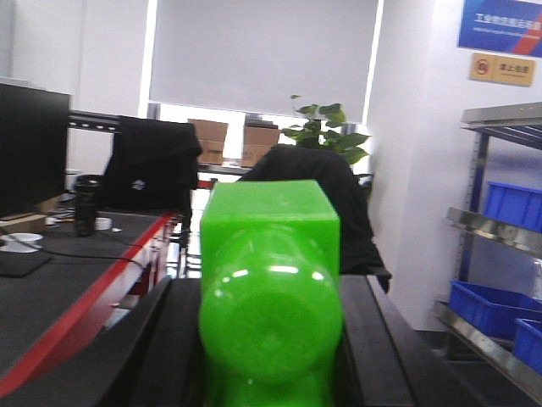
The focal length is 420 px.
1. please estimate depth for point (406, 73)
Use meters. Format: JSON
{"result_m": 2.39}
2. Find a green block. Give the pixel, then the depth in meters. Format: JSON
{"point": [272, 229], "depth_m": 0.09}
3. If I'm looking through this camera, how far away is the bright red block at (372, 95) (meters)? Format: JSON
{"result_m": null}
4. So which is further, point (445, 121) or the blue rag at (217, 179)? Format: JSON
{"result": null}
